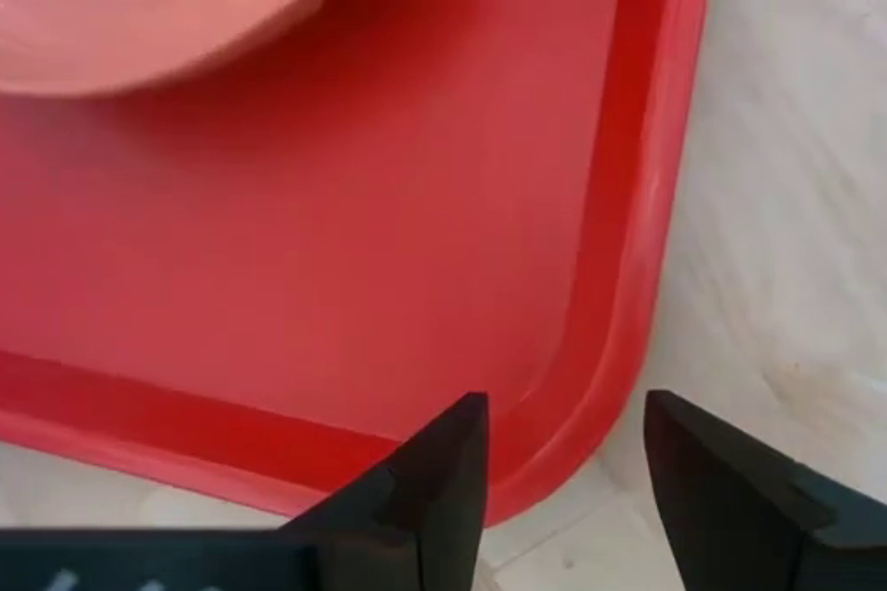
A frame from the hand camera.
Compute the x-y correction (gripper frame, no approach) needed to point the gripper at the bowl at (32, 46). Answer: 0.166 m left / 0.074 m up
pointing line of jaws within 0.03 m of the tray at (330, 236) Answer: no
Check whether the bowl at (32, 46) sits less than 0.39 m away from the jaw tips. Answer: yes
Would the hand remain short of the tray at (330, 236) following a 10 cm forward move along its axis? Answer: no
